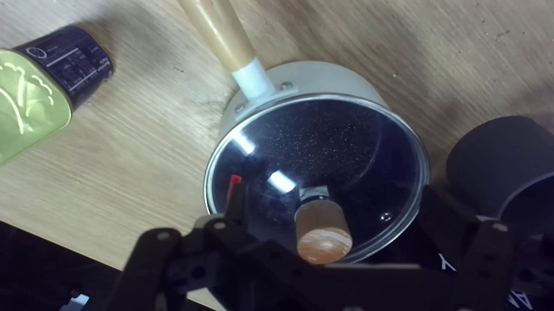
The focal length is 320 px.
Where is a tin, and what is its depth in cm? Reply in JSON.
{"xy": [52, 87], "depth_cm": 18.9}
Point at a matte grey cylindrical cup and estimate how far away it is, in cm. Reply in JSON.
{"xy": [493, 160], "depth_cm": 27.8}
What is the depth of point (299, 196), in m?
0.244
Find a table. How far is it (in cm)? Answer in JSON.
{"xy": [130, 173], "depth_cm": 32.8}
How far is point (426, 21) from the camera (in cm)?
25.0
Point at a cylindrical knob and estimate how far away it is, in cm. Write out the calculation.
Pixel: (321, 222)
Endpoints: (296, 240), (346, 222)
Apparent size = √((346 - 296)² + (240 - 222)²) = 53 px
True size ≈ 3.6 cm
Distance from the camera = focal length × true size / apparent size = 320 × 3.6 / 53 = 21.7 cm
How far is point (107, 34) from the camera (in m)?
0.252
